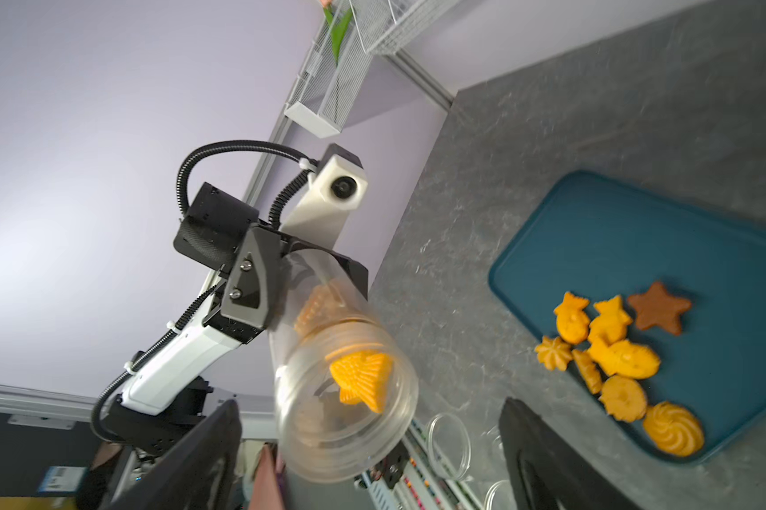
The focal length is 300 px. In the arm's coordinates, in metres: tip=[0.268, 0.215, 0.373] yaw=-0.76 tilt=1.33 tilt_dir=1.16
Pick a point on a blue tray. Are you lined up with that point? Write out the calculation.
Blue tray: at (606, 237)
Where the gripper would land if lowered straight down: (708, 481)
Error right in the image ≈ 0.029 m, after correcting for the viewing angle (in raw pixels, the point is left of the landing spot)
Error up in the image ≈ 0.243 m
Image right, in the arm's axes = (cos(yaw), sin(yaw)) = (cos(-0.76), sin(-0.76)) = (0.725, -0.689)
Image up, in the arm's axes = (-sin(yaw), cos(yaw)) = (0.689, 0.725)
Move = error right * image right + error up * image up = 0.029 * (0.725, -0.689) + 0.243 * (0.689, 0.725) = (0.188, 0.156) m
Goal = tip + move = (0.268, 0.215) + (0.188, 0.156) = (0.456, 0.371) m
Length of the move = sqrt(0.188^2 + 0.156^2) = 0.244 m
Lined up (within 0.02 m)? 0.244 >= 0.02, so no
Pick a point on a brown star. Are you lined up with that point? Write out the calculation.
Brown star: at (659, 307)
Where the gripper would land if lowered straight down: (708, 481)
Error right in the image ≈ 0.039 m, after correcting for the viewing angle (in raw pixels, the point is left of the landing spot)
Error up in the image ≈ 0.135 m
Image right, in the arm's axes = (cos(yaw), sin(yaw)) = (cos(-0.76), sin(-0.76)) = (0.725, -0.689)
Image up, in the arm's axes = (-sin(yaw), cos(yaw)) = (0.689, 0.725)
Move = error right * image right + error up * image up = 0.039 * (0.725, -0.689) + 0.135 * (0.689, 0.725) = (0.121, 0.071) m
Goal = tip + move = (0.268, 0.215) + (0.121, 0.071) = (0.389, 0.286) m
Length of the move = sqrt(0.121^2 + 0.071^2) = 0.140 m
Lined up (within 0.02 m)? 0.140 >= 0.02, so no
